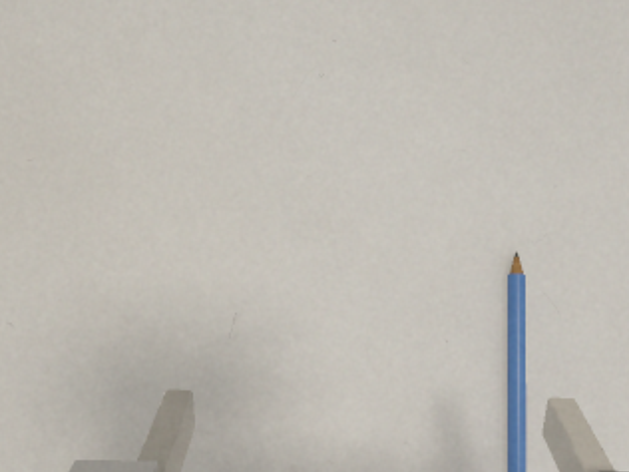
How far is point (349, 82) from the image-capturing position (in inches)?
11.07

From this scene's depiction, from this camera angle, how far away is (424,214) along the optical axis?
27.5cm

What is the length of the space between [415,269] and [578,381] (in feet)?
0.277

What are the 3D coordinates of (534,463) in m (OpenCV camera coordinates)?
(0.090, 0.093, 0.263)

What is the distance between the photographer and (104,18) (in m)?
0.268

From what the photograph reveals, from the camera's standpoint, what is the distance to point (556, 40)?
0.994 feet

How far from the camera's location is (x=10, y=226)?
0.247 metres

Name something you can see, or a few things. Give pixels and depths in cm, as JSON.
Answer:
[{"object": "pen", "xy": [516, 407], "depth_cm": 25.9}]

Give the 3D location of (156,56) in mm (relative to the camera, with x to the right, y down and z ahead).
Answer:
(-65, -73, 269)

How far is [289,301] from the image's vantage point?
0.848ft

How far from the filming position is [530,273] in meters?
0.278

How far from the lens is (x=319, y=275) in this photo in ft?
0.862
